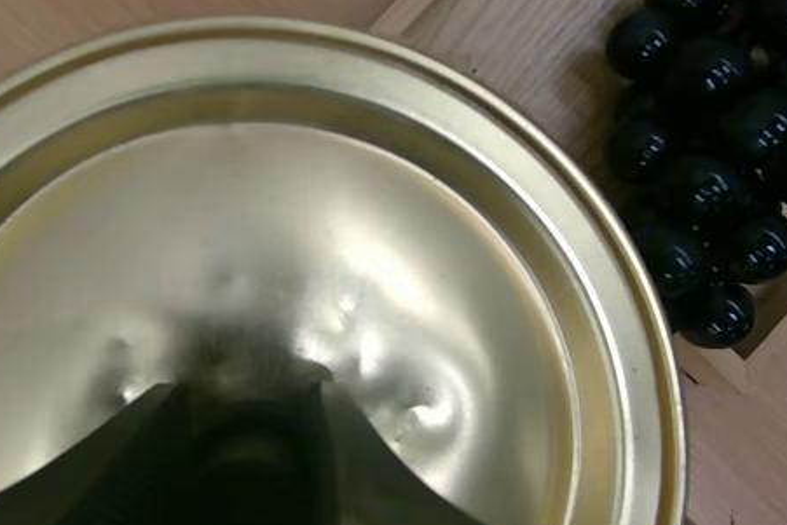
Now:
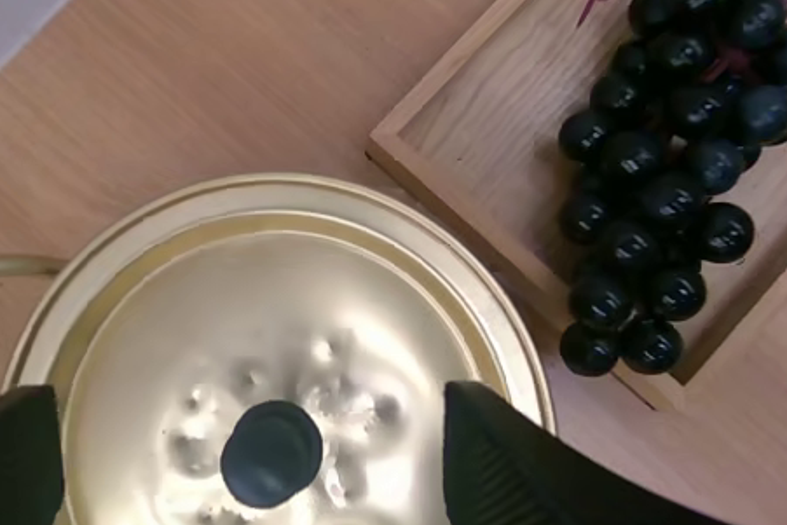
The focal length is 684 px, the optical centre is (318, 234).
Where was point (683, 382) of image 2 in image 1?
[744, 357]
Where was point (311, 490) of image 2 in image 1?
hidden
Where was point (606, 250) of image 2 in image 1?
[674, 192]
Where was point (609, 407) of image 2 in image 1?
hidden
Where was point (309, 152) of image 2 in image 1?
hidden
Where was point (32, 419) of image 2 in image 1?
on the gripper
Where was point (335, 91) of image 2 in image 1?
out of view
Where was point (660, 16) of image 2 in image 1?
out of view
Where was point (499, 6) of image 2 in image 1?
out of view
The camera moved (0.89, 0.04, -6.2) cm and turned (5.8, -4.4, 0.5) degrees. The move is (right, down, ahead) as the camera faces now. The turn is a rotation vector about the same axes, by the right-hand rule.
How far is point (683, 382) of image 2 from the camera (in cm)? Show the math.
In image 1: (744, 357)
Lens distortion: small
Corrected for the turn = (744, 357) rotated by (-5.8, 4.4, -0.5) degrees = (834, 435)
Shift in x = 834 - 683 = 151 px
Pixels from centre = 834 - 318 = 516 px
Depth = (focal length * move right - pixels from centre * move ahead) / shift = (684 * 0.89 - 516 * (-6.2)) / 151 = (608.76 - (-3199.2)) / 151 = 3807.96 / 151 = 25.2 cm
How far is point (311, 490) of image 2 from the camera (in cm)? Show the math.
In image 1: hidden, so can't triangulate
Depth ~ 20.0 cm
